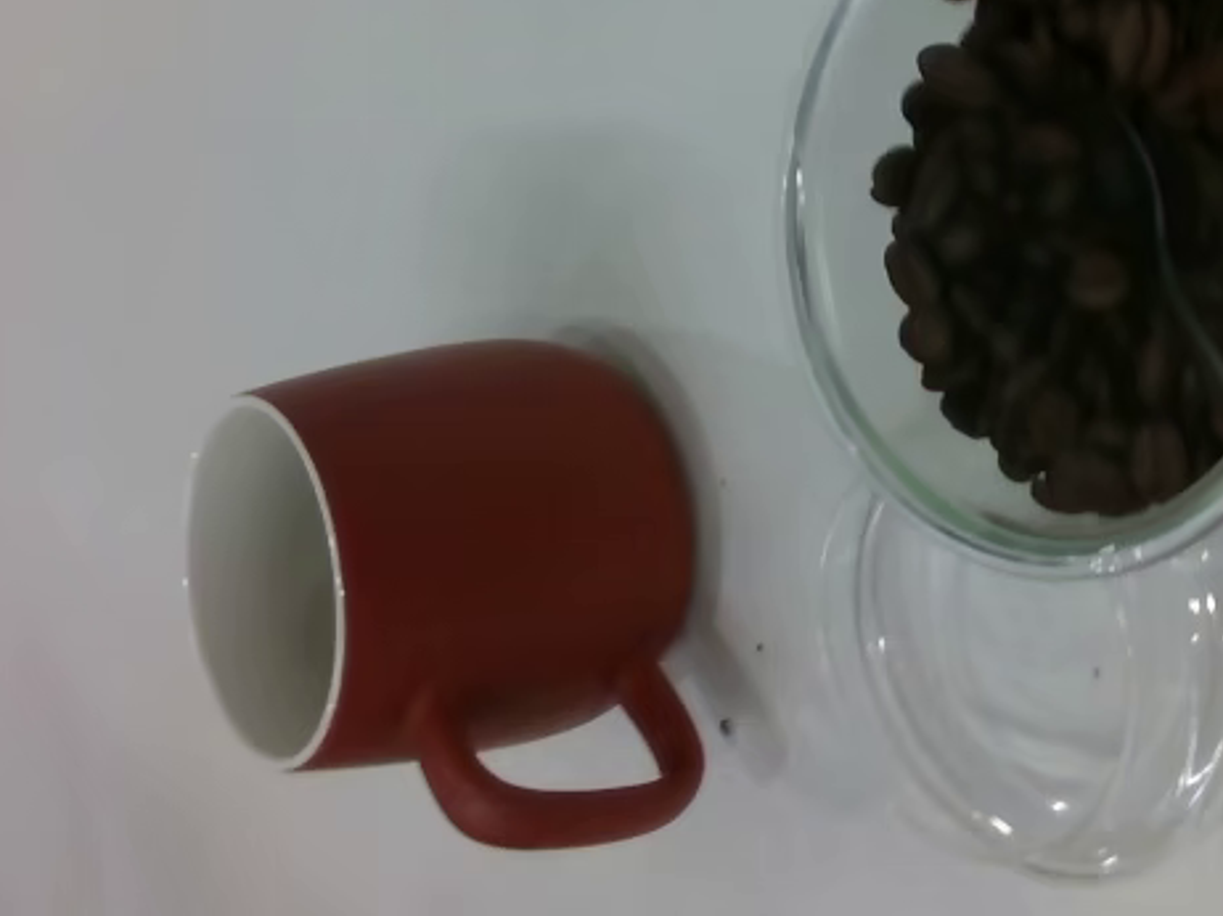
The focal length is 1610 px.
How wide is the red cup near (x=446, y=551), for grasping purposes? Tell me briefly.
Answer:
11.1 centimetres, roughly.
